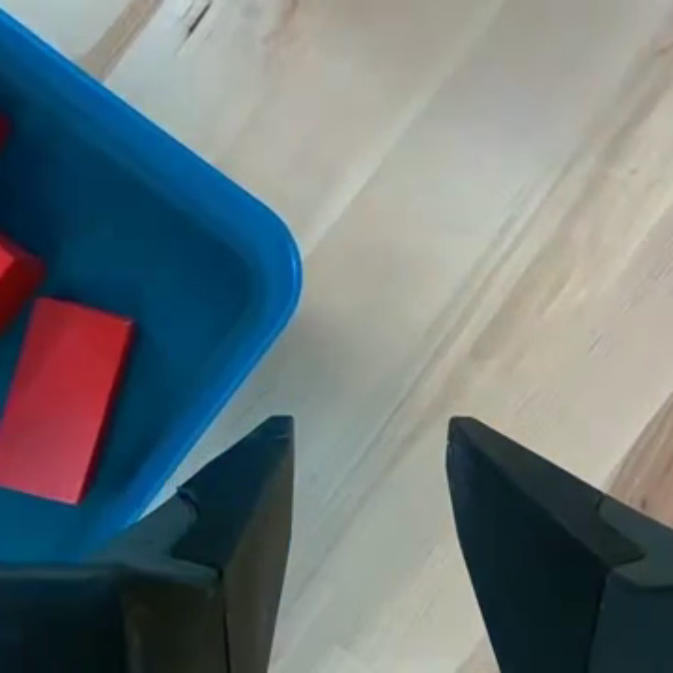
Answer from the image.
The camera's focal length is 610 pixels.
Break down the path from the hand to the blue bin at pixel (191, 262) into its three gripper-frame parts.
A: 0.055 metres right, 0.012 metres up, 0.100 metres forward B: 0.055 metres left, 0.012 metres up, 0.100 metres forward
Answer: B
